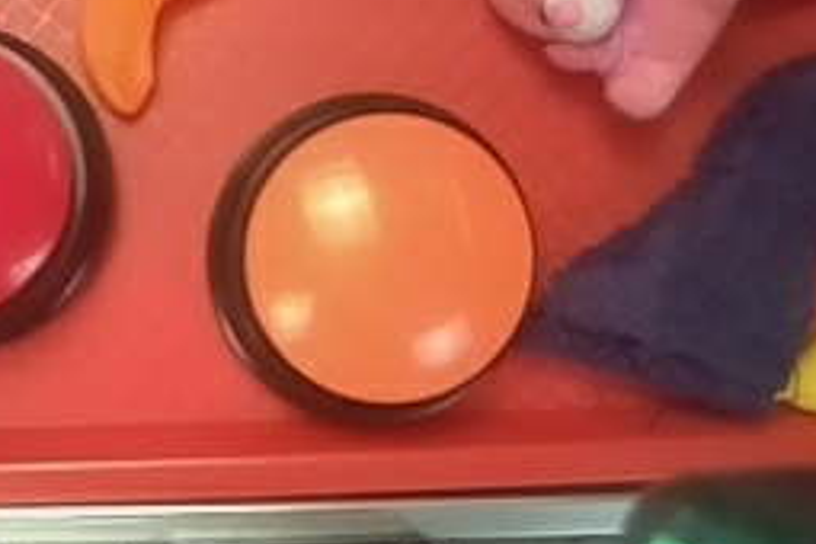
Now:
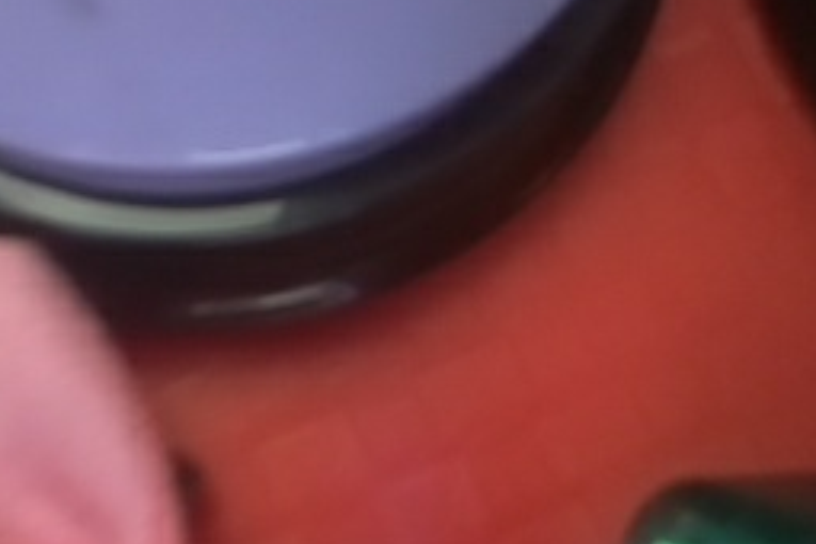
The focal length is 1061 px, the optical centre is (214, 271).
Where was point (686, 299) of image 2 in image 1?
out of view
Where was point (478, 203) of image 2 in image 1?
out of view
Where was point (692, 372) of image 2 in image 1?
out of view
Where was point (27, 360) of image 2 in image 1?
out of view
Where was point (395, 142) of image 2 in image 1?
out of view
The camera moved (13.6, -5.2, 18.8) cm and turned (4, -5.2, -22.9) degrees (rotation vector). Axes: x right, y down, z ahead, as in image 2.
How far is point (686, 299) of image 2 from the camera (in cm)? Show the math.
In image 1: out of view, so can't triangulate
Depth ~ 9.8 cm
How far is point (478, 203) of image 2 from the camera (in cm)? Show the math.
In image 1: out of view, so can't triangulate
Depth ~ 8.5 cm
